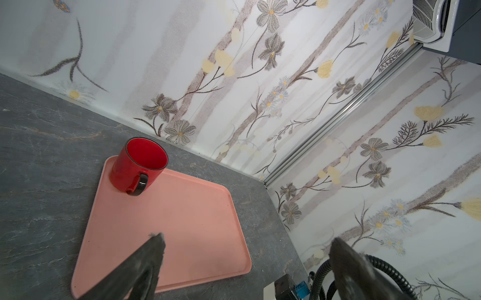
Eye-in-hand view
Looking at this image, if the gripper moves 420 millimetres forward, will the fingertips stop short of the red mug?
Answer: No
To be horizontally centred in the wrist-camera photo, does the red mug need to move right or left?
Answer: Right
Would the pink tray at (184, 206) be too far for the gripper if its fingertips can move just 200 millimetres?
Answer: Yes
